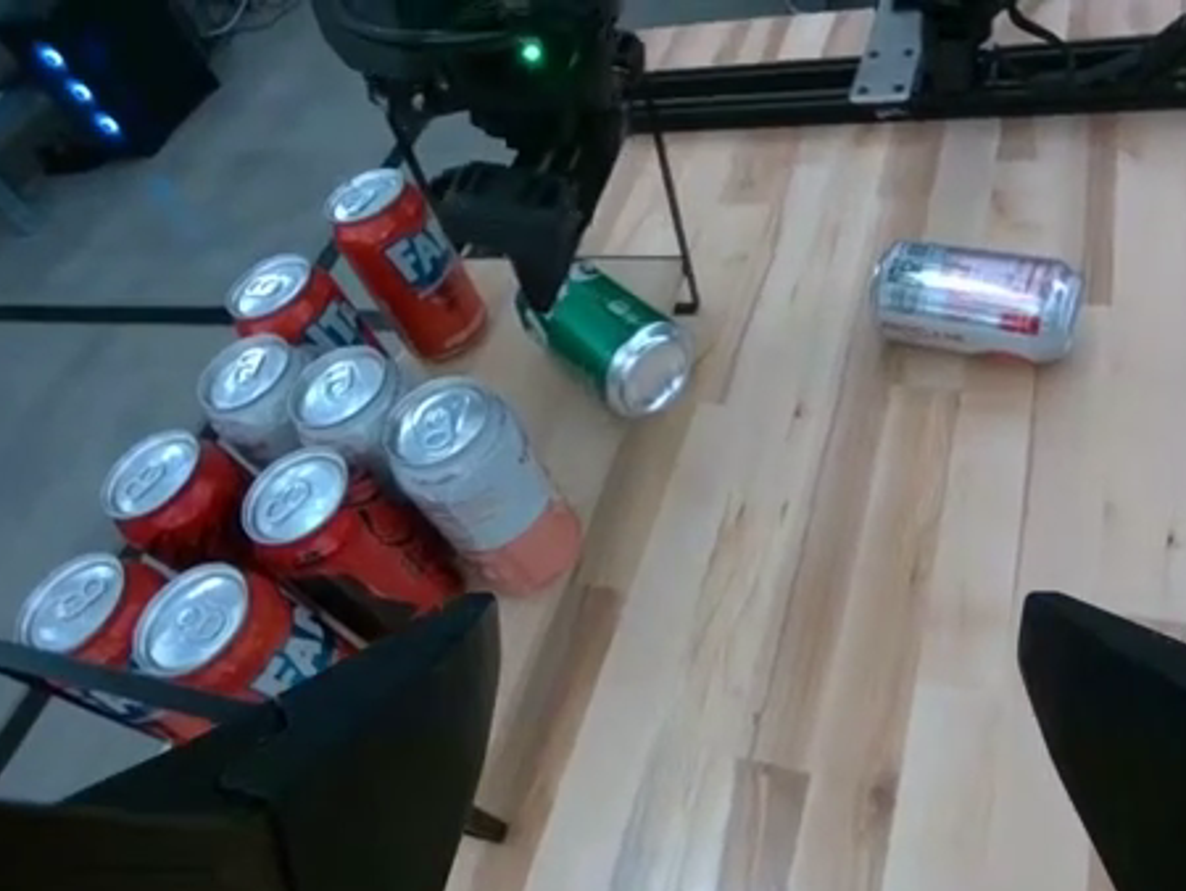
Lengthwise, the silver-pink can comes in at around 12 cm.
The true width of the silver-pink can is 6 cm.
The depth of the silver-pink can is 52 cm.
